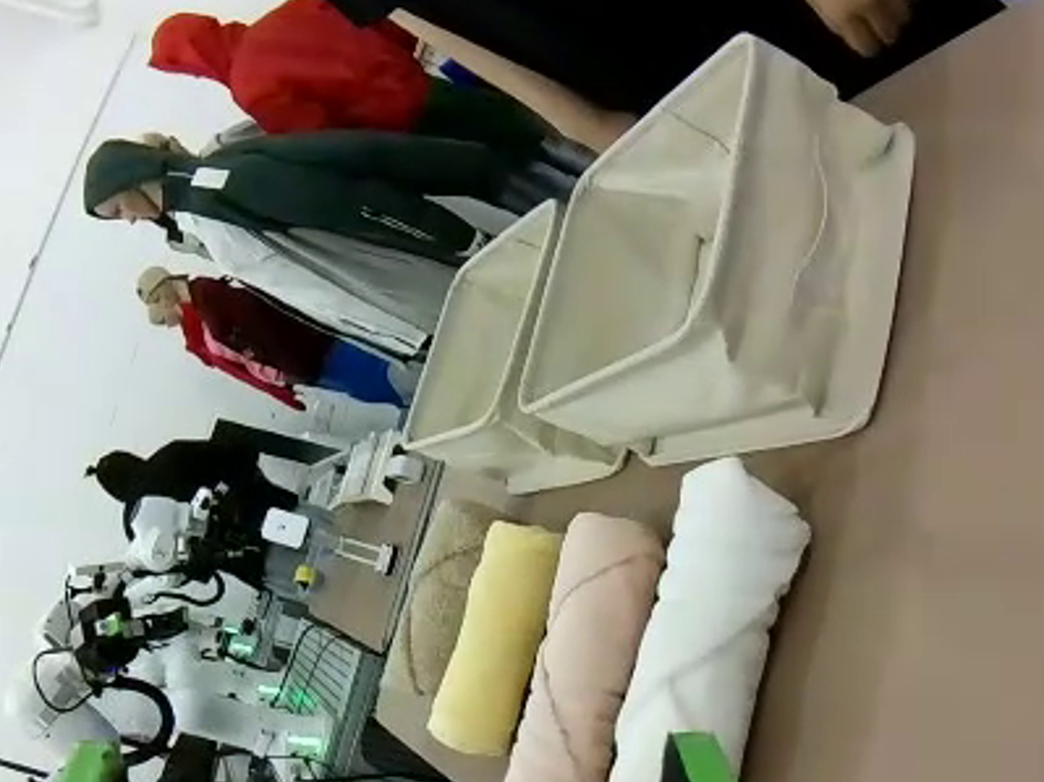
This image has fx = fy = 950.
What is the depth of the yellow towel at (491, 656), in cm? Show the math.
Real span ≈ 20.7 cm
Edges: (463, 752), (531, 529)
Span in pixels = √((531 - 463)² + (752 - 529)²) = 233 px
Distance from the camera = focal length × real span / span in pixels = 950 × 20.7 / 233 = 84.4 cm
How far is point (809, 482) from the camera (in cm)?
55.5
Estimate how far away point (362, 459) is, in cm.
278.9
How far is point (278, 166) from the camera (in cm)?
205.5
